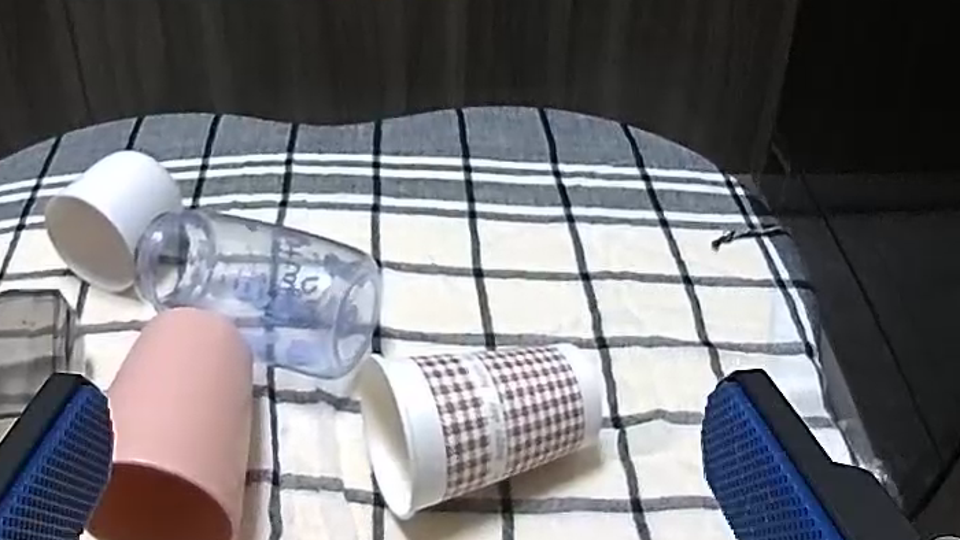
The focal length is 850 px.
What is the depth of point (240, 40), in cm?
112.9
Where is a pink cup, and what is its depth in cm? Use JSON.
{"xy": [169, 507], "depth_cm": 34.2}
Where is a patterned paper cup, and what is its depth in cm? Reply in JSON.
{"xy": [458, 421], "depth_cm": 33.1}
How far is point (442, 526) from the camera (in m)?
0.35
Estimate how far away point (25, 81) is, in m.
1.18
